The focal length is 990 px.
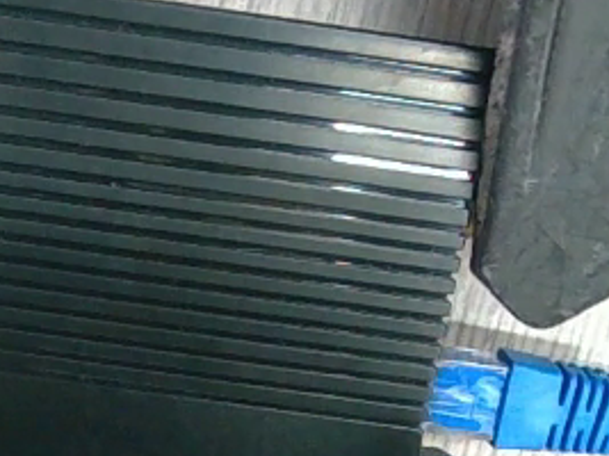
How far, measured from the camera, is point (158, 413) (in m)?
0.13

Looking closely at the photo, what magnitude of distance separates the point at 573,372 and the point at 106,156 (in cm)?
7.4

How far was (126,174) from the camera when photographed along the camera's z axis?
125 millimetres

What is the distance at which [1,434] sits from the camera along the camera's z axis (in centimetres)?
12.8

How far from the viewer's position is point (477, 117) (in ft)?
0.42

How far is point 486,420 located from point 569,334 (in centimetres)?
2.7

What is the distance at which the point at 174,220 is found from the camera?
12.6cm

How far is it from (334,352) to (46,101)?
0.05 metres

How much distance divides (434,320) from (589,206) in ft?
0.08

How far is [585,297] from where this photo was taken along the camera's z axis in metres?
0.13

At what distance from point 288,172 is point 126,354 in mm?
32

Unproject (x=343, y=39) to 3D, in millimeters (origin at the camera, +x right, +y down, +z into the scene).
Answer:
(4, -23, 125)

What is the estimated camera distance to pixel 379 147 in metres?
0.13

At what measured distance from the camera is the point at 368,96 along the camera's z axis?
12.7 cm

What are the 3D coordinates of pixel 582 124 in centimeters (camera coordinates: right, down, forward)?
(3.0, -1.1, 11.6)

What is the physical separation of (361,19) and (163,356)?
2.36 inches

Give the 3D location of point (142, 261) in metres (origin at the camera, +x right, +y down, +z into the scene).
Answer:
(-0.021, 0.004, 0.126)

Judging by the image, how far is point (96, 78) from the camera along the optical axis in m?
0.12
